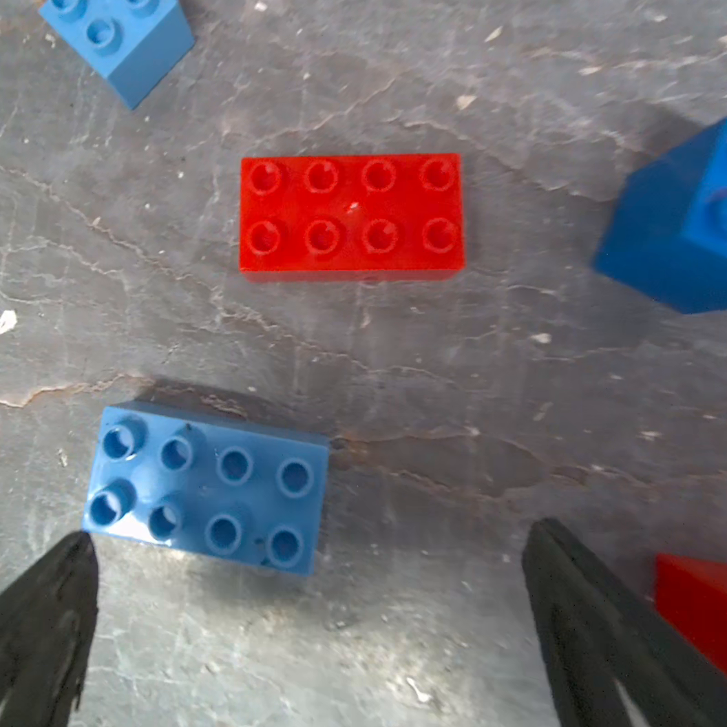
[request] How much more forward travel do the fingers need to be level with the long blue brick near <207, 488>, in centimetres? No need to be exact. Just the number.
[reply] 3
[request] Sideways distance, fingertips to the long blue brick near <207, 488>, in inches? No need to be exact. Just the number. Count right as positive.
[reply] -1
